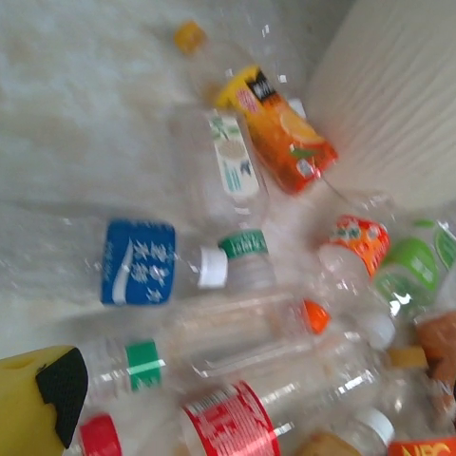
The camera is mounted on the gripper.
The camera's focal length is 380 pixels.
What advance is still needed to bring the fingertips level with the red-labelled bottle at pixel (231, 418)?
0.092 m from the fingertips.

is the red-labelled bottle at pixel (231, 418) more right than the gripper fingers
No

